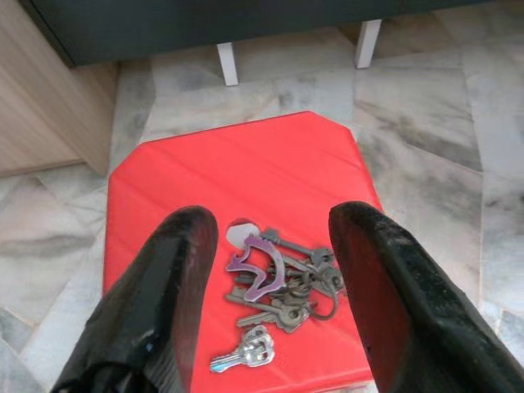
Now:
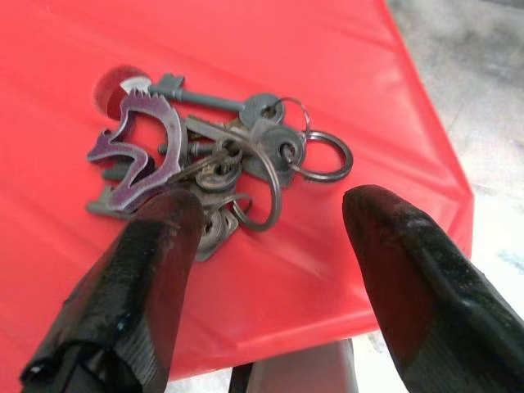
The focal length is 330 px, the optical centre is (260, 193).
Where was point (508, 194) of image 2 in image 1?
hidden
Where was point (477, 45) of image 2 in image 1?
[437, 187]
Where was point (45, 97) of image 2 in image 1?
hidden
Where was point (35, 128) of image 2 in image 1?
hidden
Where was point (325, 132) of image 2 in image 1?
hidden
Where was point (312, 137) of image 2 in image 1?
hidden
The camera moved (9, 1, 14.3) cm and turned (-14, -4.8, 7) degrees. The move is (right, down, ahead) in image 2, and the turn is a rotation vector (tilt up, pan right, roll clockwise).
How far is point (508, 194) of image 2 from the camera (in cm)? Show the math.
Same point in image 1: hidden, so can't triangulate
Depth by eye ≈ 53.8 cm
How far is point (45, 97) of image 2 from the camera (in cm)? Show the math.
Same point in image 1: hidden, so can't triangulate
Depth by eye ≈ 16.1 cm
